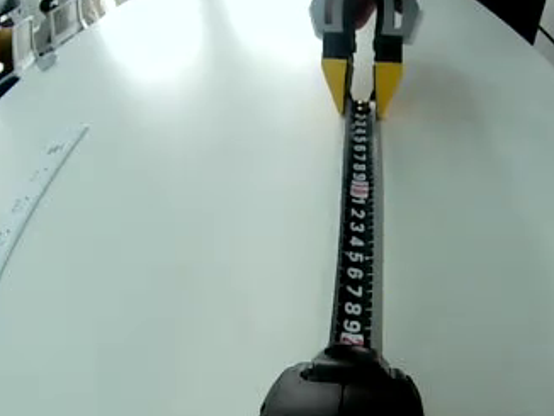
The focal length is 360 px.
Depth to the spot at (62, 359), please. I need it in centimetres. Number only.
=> 18.1
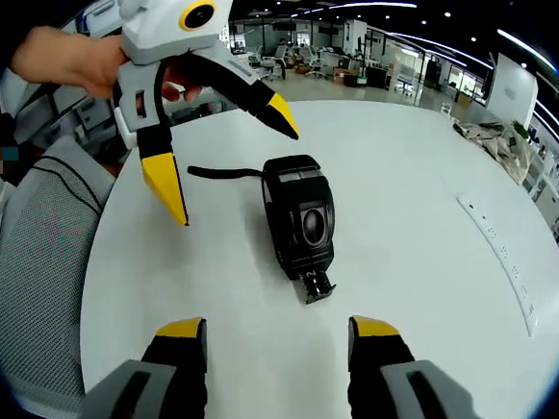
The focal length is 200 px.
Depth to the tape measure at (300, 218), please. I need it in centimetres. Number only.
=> 13.2
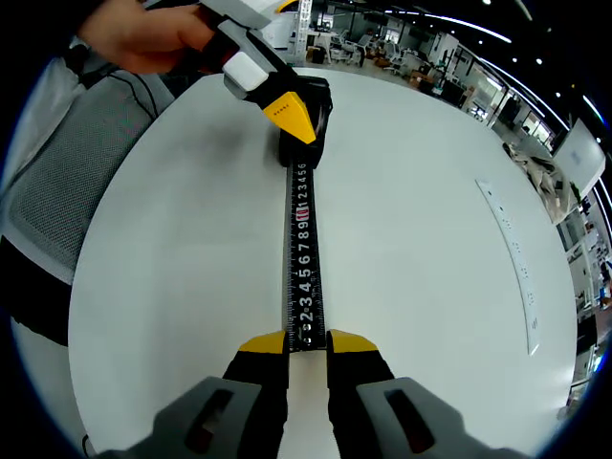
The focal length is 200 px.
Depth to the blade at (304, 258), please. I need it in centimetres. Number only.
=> 14.1
